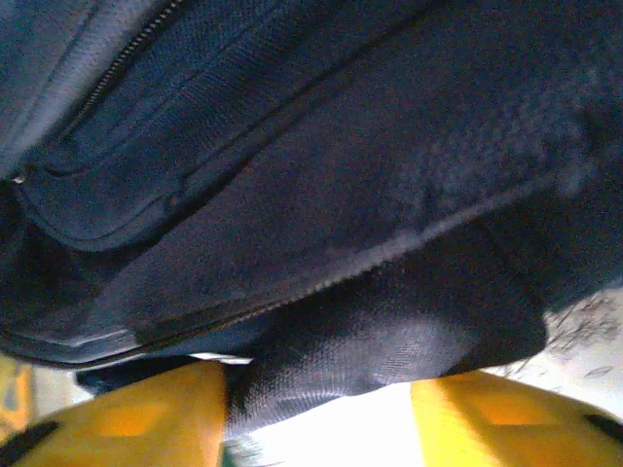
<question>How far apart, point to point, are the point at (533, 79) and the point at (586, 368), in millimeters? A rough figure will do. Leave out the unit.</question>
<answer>82</answer>
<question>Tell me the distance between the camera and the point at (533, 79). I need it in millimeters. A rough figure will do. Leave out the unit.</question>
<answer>61</answer>
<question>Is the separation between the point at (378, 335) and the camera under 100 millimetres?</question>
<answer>yes</answer>
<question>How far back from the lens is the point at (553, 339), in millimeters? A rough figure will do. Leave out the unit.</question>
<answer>103</answer>
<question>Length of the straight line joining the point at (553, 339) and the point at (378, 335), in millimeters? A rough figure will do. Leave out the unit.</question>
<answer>60</answer>
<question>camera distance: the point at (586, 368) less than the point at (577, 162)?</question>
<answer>no</answer>
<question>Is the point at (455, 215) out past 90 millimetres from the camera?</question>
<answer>no</answer>
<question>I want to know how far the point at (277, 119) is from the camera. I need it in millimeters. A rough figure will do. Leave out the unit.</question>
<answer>89</answer>
